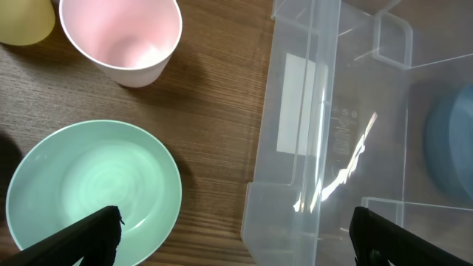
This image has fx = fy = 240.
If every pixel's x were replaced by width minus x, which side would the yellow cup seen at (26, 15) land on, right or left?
right
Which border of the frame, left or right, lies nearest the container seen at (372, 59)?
right
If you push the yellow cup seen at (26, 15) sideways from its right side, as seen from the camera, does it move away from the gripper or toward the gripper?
away from the gripper
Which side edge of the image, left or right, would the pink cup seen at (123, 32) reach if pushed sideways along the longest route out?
right
